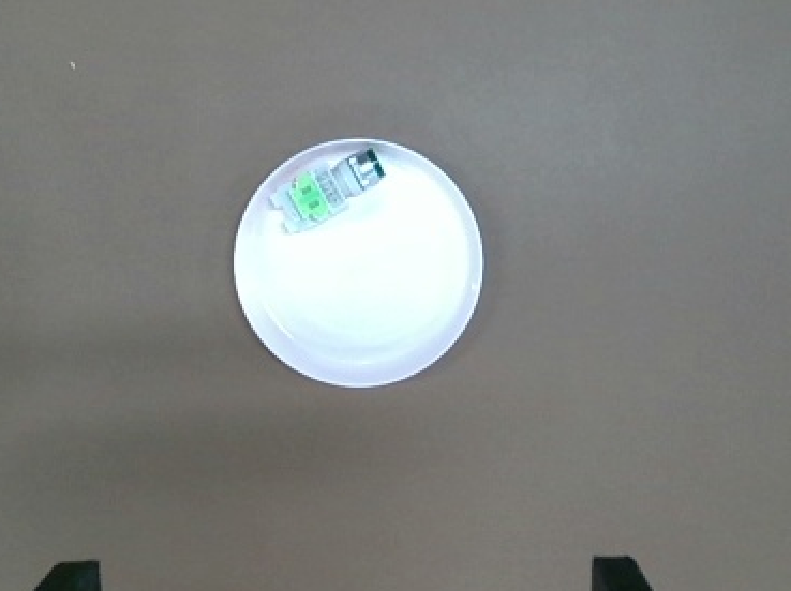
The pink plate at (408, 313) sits 63.0 cm from the camera.
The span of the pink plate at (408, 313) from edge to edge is 18.5 cm.
